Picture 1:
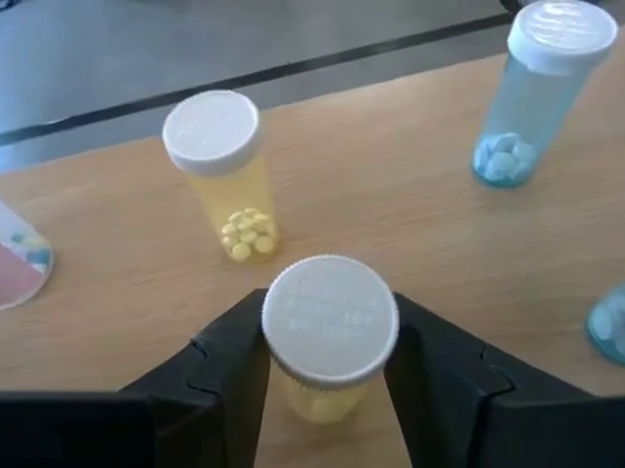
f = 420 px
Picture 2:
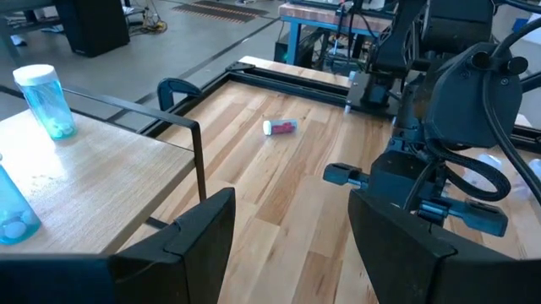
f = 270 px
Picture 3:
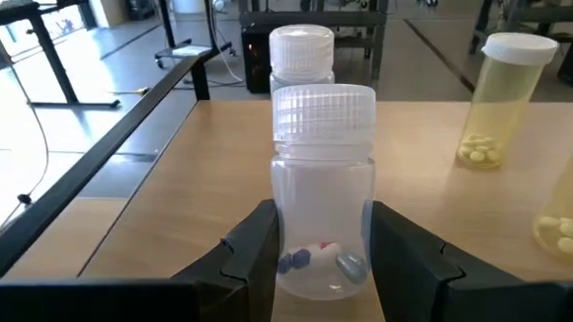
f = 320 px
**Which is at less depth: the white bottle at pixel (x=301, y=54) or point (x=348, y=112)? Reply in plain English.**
Of point (x=348, y=112) and the white bottle at pixel (x=301, y=54), the one nearer the lens is point (x=348, y=112).

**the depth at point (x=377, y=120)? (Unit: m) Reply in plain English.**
Relative to the camera, point (x=377, y=120) sits at a depth of 0.208 m.

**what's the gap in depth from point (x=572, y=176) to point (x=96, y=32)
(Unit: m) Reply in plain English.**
From the viewpoint, point (x=96, y=32) is farther than point (x=572, y=176) by approximately 4.225 m.

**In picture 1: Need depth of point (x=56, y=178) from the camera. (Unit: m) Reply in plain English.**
Point (x=56, y=178) lies at roughly 0.189 m from the camera.

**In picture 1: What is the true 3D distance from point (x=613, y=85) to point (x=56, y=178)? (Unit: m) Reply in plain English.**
The real-world distance between point (x=613, y=85) and point (x=56, y=178) is approximately 0.258 m.

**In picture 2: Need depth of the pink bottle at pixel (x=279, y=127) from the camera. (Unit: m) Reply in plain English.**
The distance from the camera to the pink bottle at pixel (x=279, y=127) is 0.529 m.

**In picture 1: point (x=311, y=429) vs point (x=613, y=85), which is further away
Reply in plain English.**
In terms of distance to the camera, between point (x=311, y=429) and point (x=613, y=85) the larger belongs to point (x=613, y=85).

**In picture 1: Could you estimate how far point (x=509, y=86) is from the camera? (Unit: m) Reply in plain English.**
The distance between the lens and point (x=509, y=86) is 0.139 m.

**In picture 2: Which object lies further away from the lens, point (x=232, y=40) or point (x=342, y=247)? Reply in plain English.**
Comparing point (x=232, y=40) with point (x=342, y=247), the object at greater depth is point (x=232, y=40).

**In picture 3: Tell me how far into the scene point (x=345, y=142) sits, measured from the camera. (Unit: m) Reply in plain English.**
The z-distance from the camera to point (x=345, y=142) is 0.089 m.

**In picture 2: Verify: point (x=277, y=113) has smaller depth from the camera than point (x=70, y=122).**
Nope

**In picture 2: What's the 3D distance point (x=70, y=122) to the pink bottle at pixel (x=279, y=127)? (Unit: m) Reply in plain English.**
Measured point to point, point (x=70, y=122) and the pink bottle at pixel (x=279, y=127) are 0.343 m apart.

